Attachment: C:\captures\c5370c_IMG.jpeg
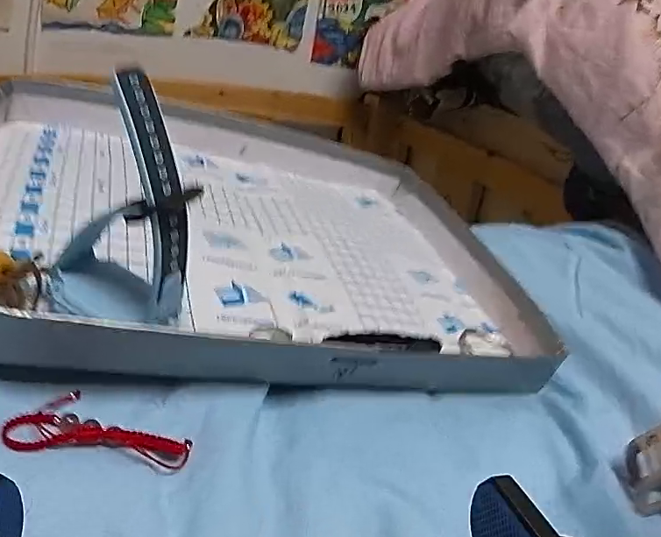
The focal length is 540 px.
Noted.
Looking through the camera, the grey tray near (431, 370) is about 253mm away.
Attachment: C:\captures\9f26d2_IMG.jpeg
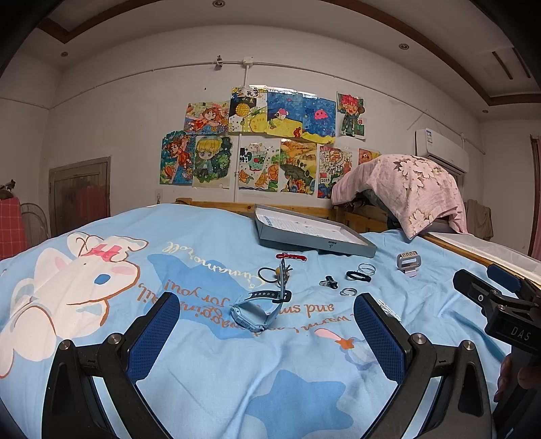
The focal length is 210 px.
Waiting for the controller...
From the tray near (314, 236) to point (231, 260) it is 214mm.
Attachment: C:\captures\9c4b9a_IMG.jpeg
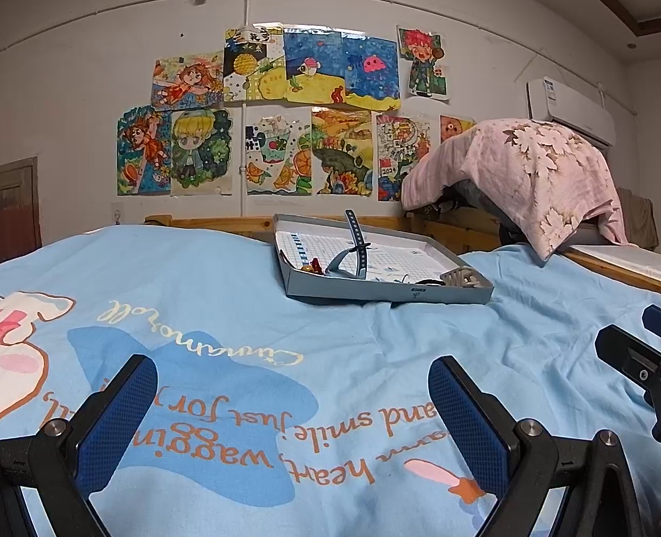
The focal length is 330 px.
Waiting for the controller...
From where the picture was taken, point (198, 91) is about 1092mm away.
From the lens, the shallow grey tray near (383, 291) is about 437mm away.
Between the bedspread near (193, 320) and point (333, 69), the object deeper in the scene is point (333, 69).
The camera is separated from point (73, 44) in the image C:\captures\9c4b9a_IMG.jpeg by 875mm.
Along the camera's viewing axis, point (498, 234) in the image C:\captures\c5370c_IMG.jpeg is 450mm out.
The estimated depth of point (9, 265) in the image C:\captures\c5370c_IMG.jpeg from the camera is 186mm.
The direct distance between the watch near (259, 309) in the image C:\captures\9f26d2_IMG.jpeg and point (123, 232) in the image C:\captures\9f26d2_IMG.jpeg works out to 321mm.
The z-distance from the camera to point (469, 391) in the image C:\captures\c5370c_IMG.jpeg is 275mm.
